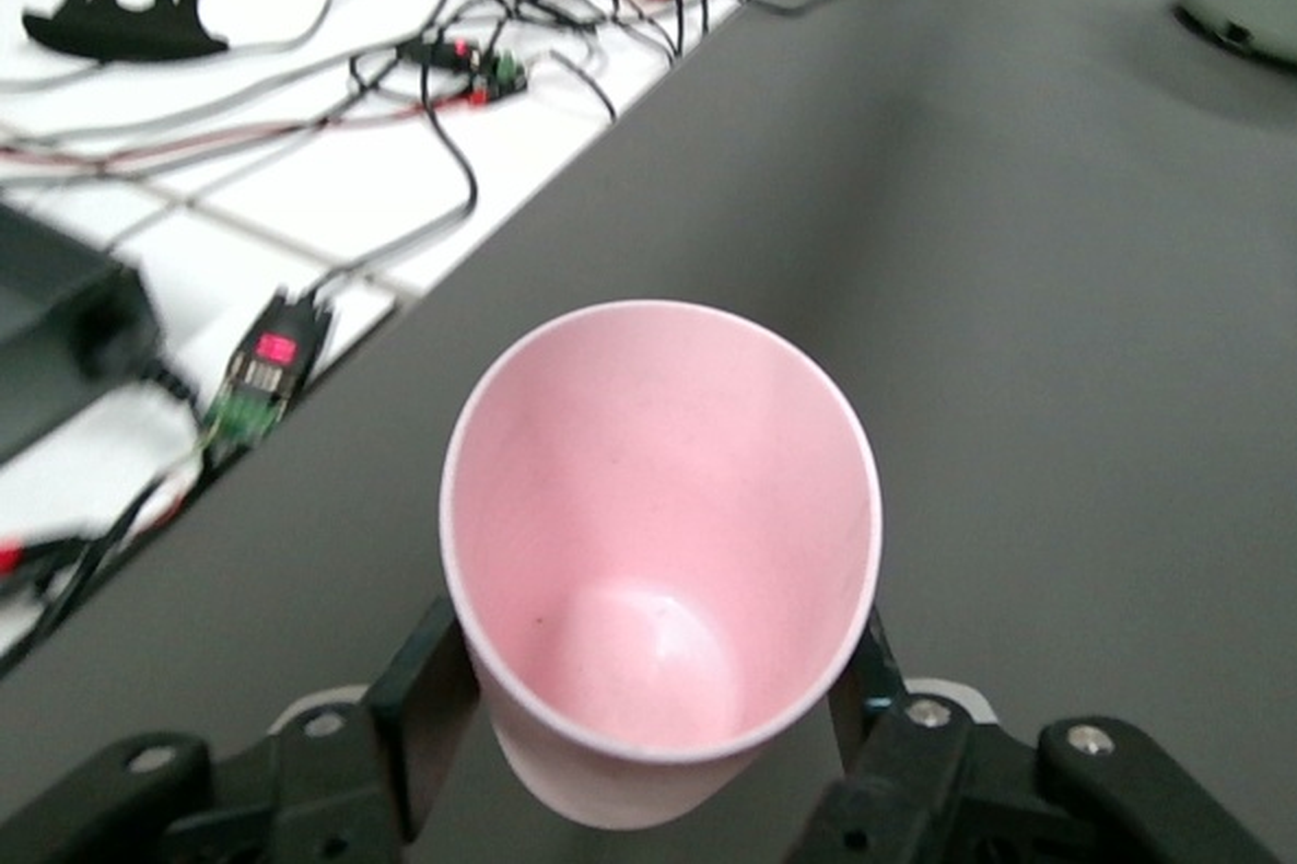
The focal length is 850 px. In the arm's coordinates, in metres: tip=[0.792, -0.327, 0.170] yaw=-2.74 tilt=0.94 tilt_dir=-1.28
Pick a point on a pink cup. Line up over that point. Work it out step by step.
Pink cup: pixel (657, 536)
Spot straight below the gripper: (645, 710)
Error right in the picture ≈ -0.001 m
Error up in the picture ≈ 0.029 m
Picture right, in the arm's axes = (cos(yaw), sin(yaw)) = (cos(-2.74), sin(-2.74)) = (-0.920, -0.391)
Picture up, in the arm's axes = (-sin(yaw), cos(yaw)) = (0.391, -0.920)
Move = error right × picture right + error up × picture up = -0.001 × (-0.920, -0.391) + 0.029 × (0.391, -0.920) = (0.012, -0.026) m
Goal = tip + move = (0.792, -0.327) + (0.012, -0.026) = (0.804, -0.353) m
Distance to move = √(0.012² + (-0.026)²) = 0.029 m
Lined up to begin with (within 0.02 m)? 0.029 ≥ 0.02, so no
